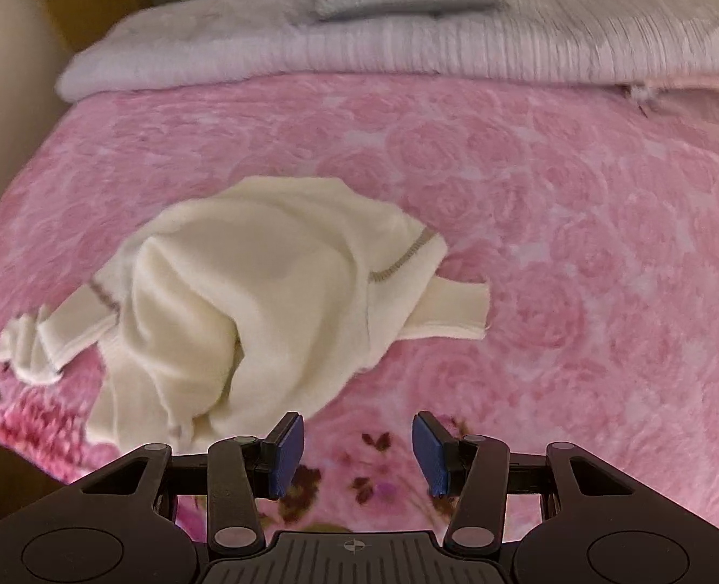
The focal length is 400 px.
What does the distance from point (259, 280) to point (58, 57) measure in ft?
7.408

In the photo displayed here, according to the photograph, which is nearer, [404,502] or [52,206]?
[404,502]

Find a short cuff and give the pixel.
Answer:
(455, 312)

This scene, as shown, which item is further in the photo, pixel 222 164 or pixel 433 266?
pixel 222 164

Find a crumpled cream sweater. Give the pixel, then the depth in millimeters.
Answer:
[267,296], 413 millimeters

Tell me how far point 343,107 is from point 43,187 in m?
0.789

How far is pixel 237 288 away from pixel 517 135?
0.565 metres

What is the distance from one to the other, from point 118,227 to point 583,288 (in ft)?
2.581

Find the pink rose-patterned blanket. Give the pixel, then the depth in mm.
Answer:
(570,253), 528 mm

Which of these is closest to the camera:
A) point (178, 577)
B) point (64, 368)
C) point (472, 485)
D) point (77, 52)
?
point (178, 577)

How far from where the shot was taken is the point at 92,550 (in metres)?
0.043

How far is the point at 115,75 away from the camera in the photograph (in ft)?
2.855

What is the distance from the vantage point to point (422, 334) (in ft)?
1.575

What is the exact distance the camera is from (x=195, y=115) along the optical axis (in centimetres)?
82.0

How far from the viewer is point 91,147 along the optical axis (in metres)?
0.839

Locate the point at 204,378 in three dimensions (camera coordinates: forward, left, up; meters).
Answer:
(0.416, 0.171, -0.093)

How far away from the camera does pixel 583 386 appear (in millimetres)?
423

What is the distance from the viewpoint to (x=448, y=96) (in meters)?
0.739

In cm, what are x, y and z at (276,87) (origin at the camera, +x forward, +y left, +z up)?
(81.7, 18.3, 46.4)

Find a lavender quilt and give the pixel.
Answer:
(462, 47)

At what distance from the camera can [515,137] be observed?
662mm
